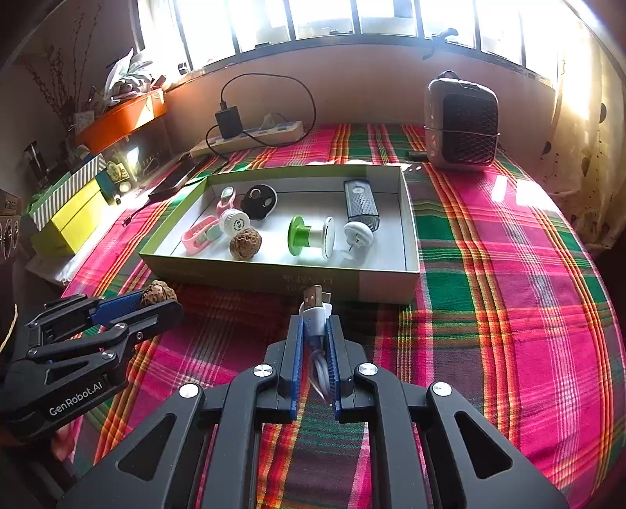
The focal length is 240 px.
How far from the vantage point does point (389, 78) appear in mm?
385

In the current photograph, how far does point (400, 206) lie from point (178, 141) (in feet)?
2.13

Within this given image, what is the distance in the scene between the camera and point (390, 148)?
356 millimetres

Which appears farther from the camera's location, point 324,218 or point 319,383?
point 324,218

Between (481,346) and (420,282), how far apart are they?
6.9 cm

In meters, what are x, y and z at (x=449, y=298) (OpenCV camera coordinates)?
(0.103, 0.026, 0.157)

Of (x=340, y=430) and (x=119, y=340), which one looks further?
(x=340, y=430)

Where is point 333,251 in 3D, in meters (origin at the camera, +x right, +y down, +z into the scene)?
(0.019, -0.010, 0.205)

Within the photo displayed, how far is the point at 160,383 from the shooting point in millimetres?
140

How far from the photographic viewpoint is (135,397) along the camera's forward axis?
0.13 m

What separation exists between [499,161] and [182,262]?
1.648 ft

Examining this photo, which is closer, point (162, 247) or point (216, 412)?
point (216, 412)

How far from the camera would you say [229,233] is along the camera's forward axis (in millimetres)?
225

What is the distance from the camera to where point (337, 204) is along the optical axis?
0.821 ft

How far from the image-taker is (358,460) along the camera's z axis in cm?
9.7

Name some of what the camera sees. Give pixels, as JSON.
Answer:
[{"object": "white cable", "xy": [315, 325]}]

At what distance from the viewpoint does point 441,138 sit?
249 millimetres

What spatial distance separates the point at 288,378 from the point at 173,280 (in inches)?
7.45
